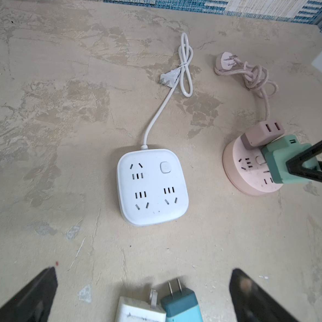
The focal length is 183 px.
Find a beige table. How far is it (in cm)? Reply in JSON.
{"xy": [5, 136], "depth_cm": 27.5}
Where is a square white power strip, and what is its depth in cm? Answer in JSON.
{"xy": [153, 187], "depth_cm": 25.8}
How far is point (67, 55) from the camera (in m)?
0.351
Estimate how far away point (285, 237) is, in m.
0.301
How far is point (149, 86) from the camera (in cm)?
36.1
